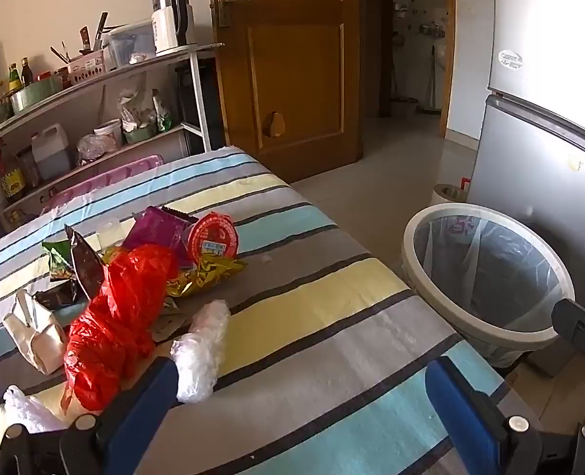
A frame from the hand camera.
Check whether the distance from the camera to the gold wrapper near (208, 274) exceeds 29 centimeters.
no
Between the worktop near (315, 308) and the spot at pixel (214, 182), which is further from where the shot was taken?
the spot at pixel (214, 182)
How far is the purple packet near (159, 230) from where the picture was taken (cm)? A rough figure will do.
about 24 centimeters
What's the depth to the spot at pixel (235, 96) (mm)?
about 1115 millimeters
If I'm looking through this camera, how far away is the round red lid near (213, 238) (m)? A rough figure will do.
about 0.23 meters
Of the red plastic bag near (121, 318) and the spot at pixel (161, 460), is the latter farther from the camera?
no
